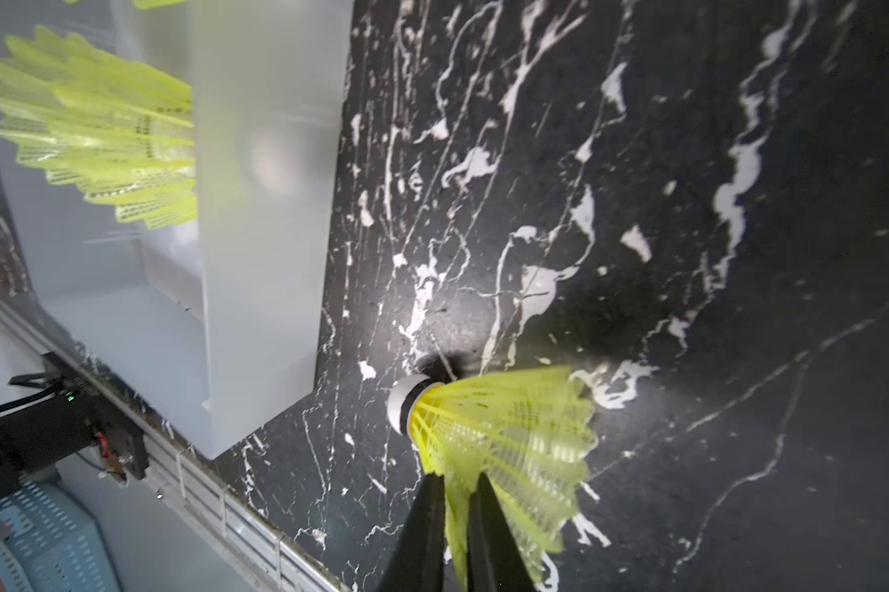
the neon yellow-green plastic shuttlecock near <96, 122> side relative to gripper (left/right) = left
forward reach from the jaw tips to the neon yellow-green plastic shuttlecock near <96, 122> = 7.0 centimeters
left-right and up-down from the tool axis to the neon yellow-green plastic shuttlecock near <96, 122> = left 13.1 centimeters, then up 8.8 centimeters
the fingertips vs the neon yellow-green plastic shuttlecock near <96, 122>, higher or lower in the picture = lower
